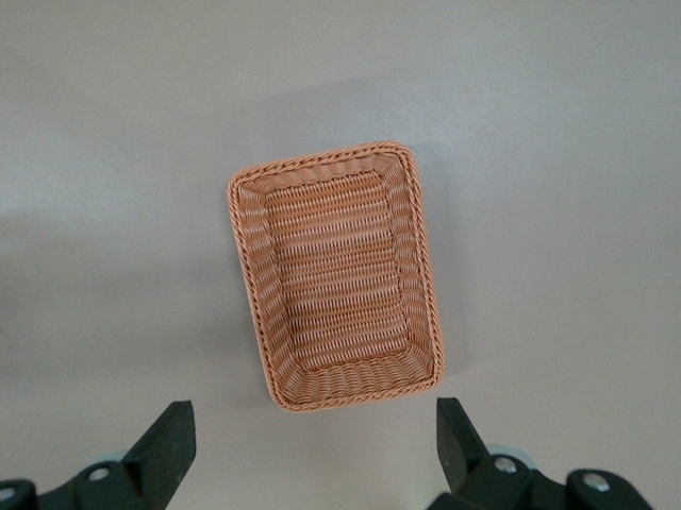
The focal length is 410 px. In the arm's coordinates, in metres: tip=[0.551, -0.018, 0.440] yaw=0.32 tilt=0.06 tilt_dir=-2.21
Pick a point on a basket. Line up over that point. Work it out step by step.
Basket: at (334, 276)
Going straight down, the gripper lands at: (346, 253)
Error right in the picture ≈ -0.018 m
Error up in the picture ≈ -0.034 m
Picture right, in the arm's axes = (cos(yaw), sin(yaw)) = (cos(0.32), sin(0.32)) = (0.949, 0.315)
Picture up, in the arm's axes = (-sin(yaw), cos(yaw)) = (-0.315, 0.949)
Move = error right × picture right + error up × picture up = -0.018 × (0.949, 0.315) + (-0.034) × (-0.315, 0.949) = (-0.006, -0.038) m
New position = tip + move = (0.551, -0.018) + (-0.006, -0.038) = (0.545, -0.056) m
Distance to move = √((-0.006)² + (-0.038)²) = 0.038 m
Lined up before moving (within 0.02 m)? 0.038 ≥ 0.02, so no
